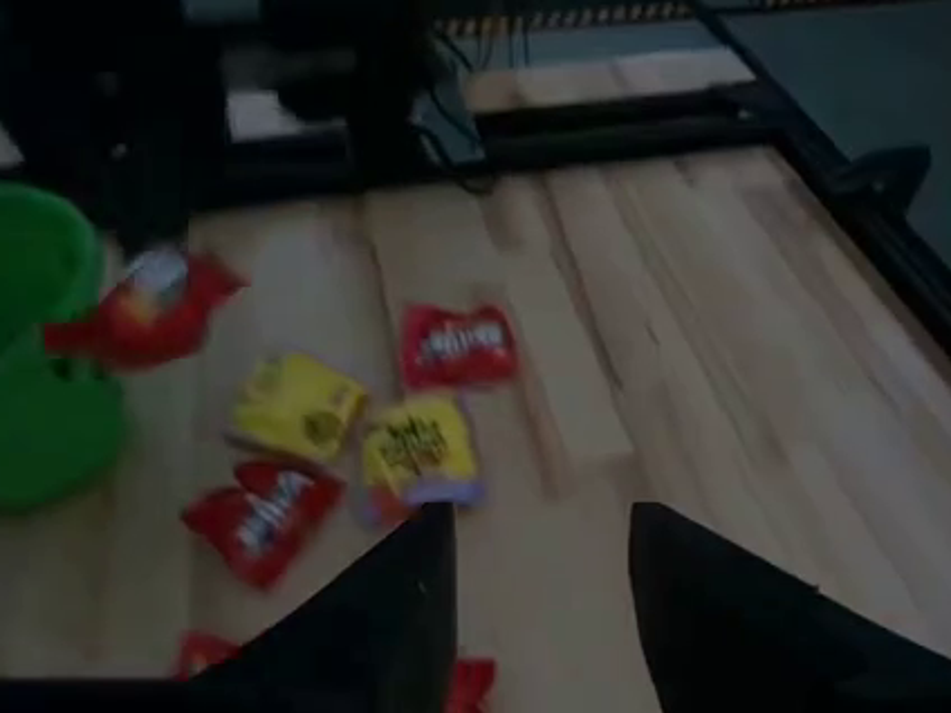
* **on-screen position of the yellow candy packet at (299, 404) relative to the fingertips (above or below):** Above.
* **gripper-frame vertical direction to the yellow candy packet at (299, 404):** Down.
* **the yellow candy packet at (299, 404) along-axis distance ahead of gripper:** 34.0 cm.
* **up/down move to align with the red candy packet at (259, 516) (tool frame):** Down: 14.6 cm.
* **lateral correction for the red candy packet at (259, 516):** Left.
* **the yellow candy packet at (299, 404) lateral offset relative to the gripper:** Left: 12.8 cm.
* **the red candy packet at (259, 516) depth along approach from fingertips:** 26.5 cm.
